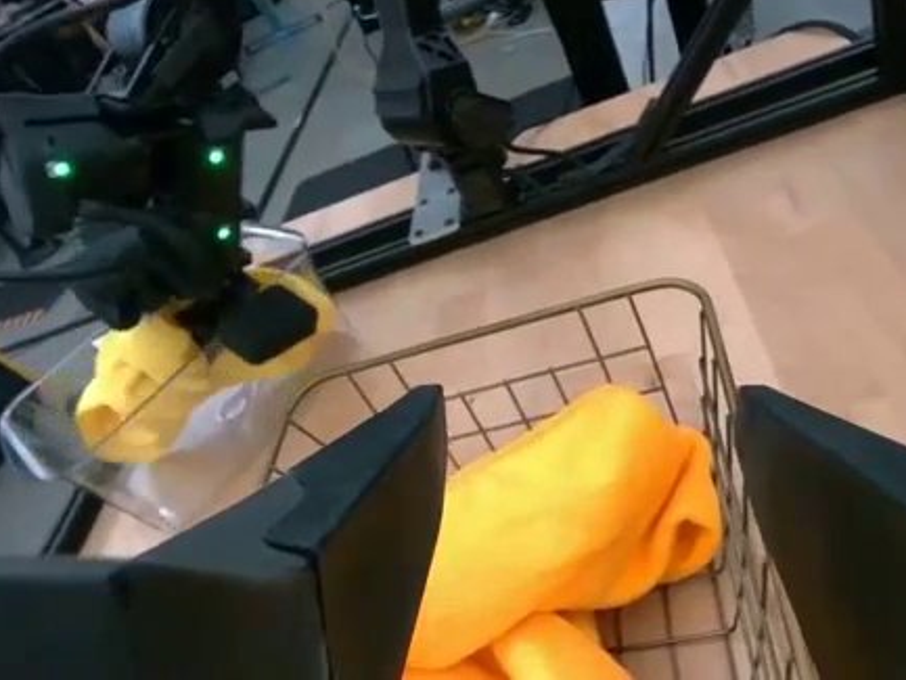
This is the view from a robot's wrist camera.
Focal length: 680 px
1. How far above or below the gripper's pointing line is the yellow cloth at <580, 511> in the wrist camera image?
down: 129 millimetres
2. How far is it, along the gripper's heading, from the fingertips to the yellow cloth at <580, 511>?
153 millimetres
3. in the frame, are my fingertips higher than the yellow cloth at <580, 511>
yes
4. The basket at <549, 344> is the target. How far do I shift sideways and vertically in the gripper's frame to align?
right: 2 millimetres, down: 146 millimetres
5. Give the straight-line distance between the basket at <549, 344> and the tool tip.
409 millimetres
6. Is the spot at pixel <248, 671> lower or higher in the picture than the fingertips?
lower
